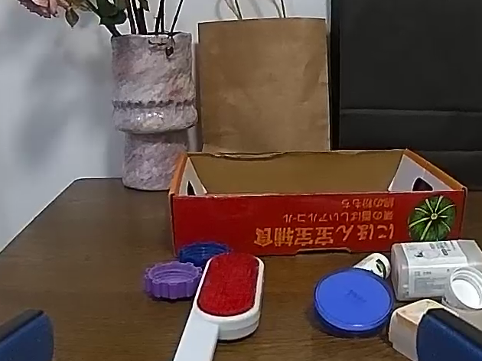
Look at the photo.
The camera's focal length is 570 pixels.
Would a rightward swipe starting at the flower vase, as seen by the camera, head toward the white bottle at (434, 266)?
yes
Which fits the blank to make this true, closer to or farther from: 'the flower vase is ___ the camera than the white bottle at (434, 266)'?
farther from
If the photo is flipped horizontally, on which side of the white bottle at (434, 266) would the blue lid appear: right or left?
right
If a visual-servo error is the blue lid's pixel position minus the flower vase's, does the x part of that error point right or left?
right
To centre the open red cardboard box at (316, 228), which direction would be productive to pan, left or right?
right
